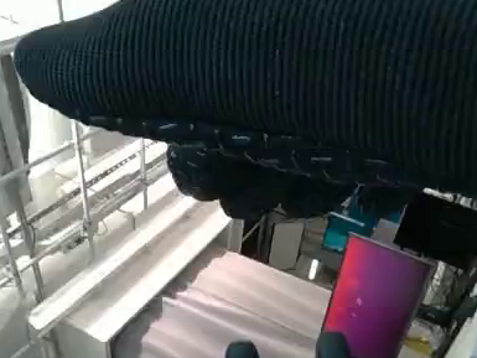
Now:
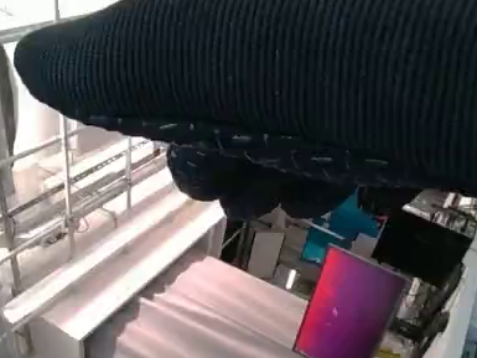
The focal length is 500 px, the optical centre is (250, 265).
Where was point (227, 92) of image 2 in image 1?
on the gripper
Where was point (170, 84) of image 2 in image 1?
on the gripper
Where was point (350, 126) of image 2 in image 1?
on the gripper
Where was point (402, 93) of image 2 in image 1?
on the gripper
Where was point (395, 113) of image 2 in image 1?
on the gripper
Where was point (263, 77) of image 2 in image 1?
on the gripper
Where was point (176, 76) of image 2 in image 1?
on the gripper
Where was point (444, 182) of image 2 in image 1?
on the gripper
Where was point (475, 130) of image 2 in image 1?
on the gripper
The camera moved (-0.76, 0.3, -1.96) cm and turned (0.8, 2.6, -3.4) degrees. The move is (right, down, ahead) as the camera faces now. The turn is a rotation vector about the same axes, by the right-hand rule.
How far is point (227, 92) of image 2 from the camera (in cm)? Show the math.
In image 1: it moves with the camera, so can't triangulate
Depth ≈ 7.2 cm
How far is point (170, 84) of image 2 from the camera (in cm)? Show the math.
In image 1: it moves with the camera, so can't triangulate
Depth ≈ 7.5 cm
